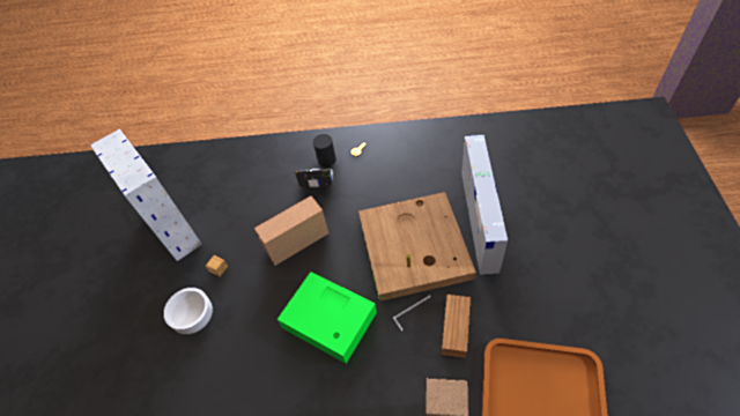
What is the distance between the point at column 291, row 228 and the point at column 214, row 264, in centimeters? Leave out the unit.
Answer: 17.0
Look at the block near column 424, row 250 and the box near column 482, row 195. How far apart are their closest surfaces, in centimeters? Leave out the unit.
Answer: 1.2
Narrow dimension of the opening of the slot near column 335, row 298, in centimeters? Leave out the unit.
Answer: 2.4
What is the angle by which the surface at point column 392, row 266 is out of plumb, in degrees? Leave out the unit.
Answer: 90
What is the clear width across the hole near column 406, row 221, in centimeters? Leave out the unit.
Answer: 3.6
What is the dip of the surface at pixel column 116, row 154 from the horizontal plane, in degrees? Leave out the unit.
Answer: 0
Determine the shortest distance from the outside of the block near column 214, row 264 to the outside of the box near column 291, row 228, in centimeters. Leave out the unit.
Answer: 7.7
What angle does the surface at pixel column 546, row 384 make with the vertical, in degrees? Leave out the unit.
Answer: 90
